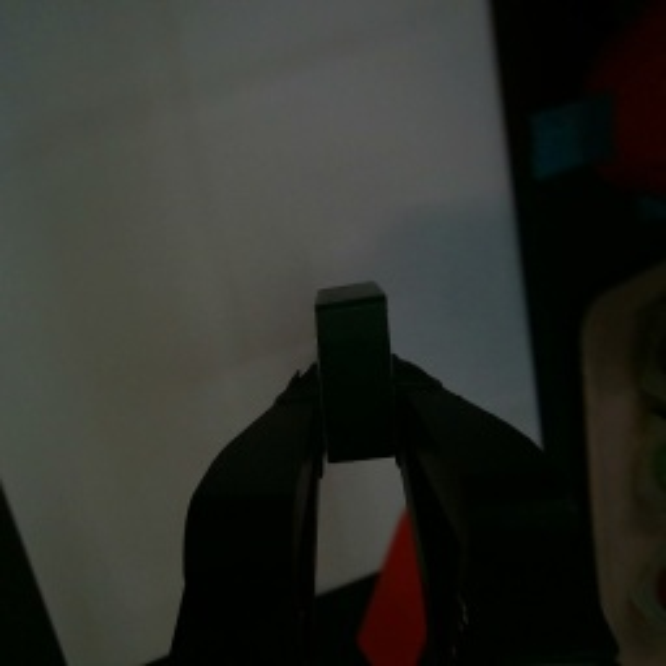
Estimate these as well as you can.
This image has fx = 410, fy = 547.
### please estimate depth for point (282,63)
18.1 centimetres.

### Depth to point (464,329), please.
21.0 centimetres.

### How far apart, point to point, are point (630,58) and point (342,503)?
20.3 centimetres.

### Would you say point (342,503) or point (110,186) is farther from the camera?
Point (342,503).

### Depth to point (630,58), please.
17.1 centimetres.

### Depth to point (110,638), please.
21.3 centimetres.

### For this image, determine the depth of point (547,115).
19.9 centimetres.

